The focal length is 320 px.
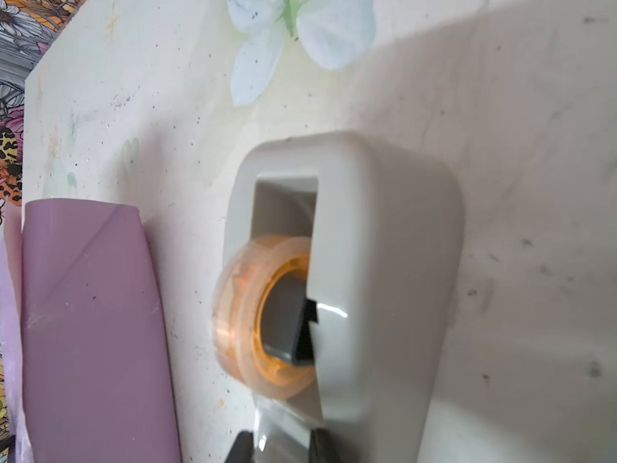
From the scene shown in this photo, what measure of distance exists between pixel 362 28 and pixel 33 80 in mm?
718

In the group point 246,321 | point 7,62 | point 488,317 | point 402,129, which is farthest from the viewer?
point 7,62

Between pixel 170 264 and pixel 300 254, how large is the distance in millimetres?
170

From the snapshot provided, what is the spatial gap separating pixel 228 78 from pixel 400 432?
18.3 cm

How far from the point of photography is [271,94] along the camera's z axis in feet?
0.54

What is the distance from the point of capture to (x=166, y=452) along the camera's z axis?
0.19 metres

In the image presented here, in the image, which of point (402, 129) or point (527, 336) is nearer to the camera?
point (527, 336)

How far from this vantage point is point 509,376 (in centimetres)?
9.2

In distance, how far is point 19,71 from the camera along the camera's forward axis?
66.8 cm

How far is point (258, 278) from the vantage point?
7.8 cm

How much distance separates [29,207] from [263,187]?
0.561 feet

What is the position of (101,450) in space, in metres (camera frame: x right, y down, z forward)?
(-0.118, 0.117, 0.161)

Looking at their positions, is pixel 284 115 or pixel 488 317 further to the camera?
pixel 284 115

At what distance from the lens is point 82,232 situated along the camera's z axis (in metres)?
0.18

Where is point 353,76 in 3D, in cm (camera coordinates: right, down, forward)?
(1.7, -5.6, 13.4)

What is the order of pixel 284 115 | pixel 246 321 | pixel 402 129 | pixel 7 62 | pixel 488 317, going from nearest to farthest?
pixel 246 321 → pixel 488 317 → pixel 402 129 → pixel 284 115 → pixel 7 62

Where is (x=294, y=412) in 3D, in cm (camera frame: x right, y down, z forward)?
(-0.5, 5.4, 9.6)

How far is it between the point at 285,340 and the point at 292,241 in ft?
0.08

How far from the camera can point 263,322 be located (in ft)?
0.26

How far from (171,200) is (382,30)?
0.16 m

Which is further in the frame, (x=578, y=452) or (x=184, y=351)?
(x=184, y=351)

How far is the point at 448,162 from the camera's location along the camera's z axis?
0.355 ft

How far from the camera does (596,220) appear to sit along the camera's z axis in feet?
0.28
